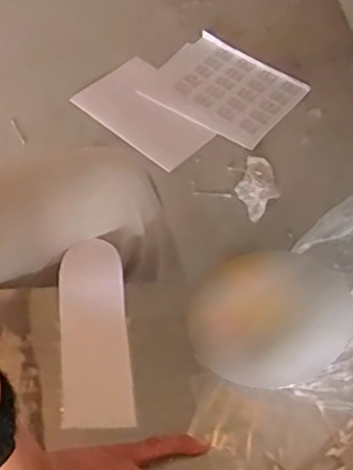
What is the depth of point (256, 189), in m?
1.201
